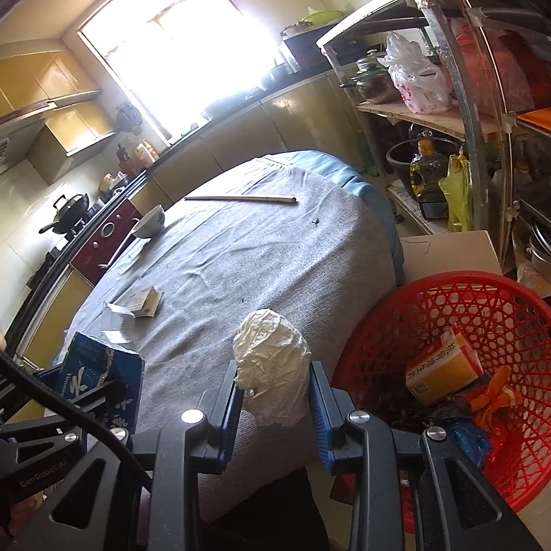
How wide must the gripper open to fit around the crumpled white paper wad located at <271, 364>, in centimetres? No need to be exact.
roughly 3 cm
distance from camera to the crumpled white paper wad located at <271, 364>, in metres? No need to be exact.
roughly 0.10 m
